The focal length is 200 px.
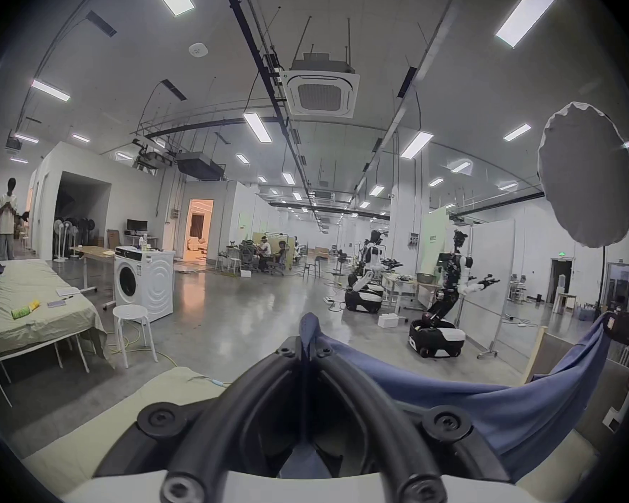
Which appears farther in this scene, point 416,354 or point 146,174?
point 146,174

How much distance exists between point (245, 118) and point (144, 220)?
17.505ft

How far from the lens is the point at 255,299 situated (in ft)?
12.277

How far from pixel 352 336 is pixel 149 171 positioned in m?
7.974

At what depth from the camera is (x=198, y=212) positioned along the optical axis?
6.815 metres

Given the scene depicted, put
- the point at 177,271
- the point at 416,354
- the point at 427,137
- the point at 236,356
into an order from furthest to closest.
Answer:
the point at 177,271
the point at 427,137
the point at 416,354
the point at 236,356

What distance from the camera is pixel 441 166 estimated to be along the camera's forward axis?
6346 millimetres

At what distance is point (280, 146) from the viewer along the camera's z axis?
677.9cm

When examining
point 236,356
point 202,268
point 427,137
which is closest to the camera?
point 236,356

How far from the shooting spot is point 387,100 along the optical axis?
4296mm

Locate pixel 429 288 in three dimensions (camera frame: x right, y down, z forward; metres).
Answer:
(1.971, 0.627, 3.091)

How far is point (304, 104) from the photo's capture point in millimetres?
2595

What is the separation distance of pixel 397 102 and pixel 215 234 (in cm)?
715.0

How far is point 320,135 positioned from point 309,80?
4957 millimetres

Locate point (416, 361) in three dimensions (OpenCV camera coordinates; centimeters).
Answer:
(116.9, 124.7, 190.9)

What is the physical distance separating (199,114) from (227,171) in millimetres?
2678

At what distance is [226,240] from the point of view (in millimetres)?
6534

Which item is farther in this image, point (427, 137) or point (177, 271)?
point (177, 271)

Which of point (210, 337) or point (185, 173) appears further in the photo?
point (185, 173)

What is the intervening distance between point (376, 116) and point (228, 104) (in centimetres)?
451.4

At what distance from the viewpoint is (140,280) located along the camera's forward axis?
5.309 feet

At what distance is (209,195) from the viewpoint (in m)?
6.590

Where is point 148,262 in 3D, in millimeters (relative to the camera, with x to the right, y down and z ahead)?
(-1807, 117, 1711)
